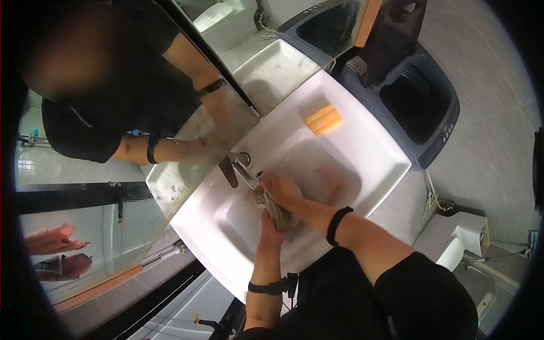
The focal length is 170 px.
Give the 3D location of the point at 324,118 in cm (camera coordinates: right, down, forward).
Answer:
(13.7, -16.3, 52.0)

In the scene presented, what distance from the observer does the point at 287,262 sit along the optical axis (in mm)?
537

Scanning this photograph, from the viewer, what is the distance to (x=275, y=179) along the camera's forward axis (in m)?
0.499

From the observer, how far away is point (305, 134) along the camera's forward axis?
1.944 ft

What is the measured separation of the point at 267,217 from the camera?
0.463 meters

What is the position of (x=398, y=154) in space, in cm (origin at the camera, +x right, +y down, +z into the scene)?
(37.8, -5.1, 46.8)

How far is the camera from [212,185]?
573mm

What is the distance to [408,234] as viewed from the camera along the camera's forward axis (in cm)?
120.7

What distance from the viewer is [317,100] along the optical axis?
53.8 cm

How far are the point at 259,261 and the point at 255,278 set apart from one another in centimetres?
4.9

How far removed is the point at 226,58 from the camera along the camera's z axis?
145.2cm

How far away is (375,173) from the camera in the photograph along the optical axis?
1.594ft

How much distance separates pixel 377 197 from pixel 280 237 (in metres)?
0.328

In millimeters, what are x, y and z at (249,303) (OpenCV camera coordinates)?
(-80, 329, 333)
